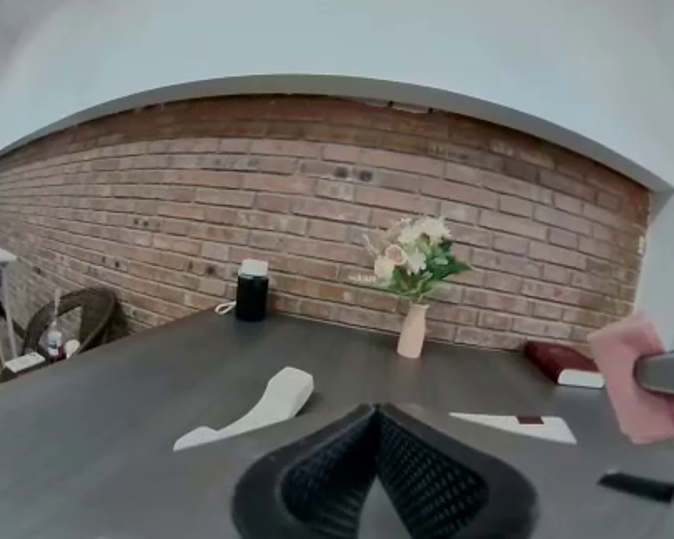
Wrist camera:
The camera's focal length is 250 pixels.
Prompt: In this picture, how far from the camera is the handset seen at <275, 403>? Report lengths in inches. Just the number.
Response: 11.7

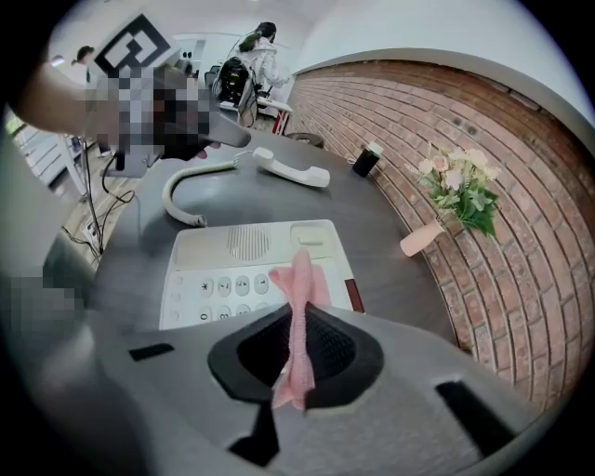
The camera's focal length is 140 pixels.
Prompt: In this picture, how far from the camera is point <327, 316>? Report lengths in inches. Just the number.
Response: 3.2

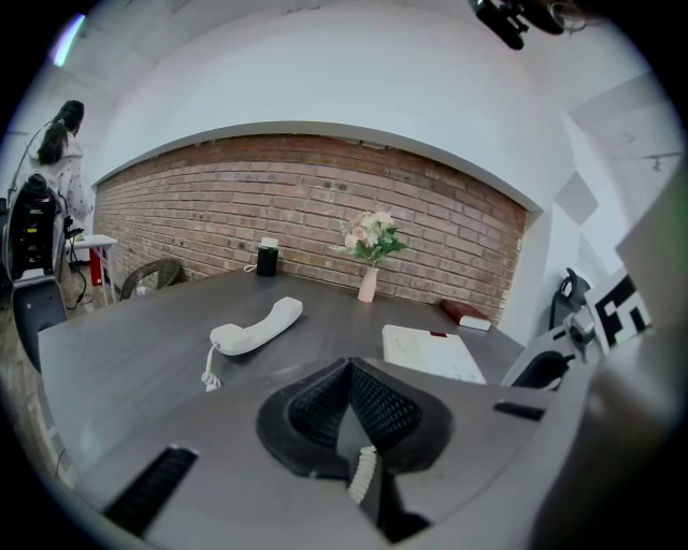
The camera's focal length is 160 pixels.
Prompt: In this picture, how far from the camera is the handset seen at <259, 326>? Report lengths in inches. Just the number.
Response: 10.7

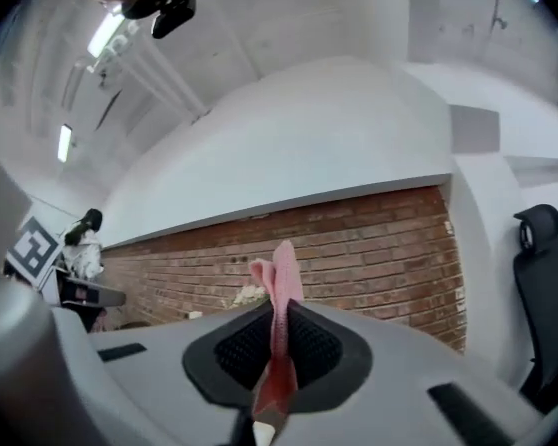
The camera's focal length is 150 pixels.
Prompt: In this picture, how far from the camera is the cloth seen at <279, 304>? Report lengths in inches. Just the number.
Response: 4.0

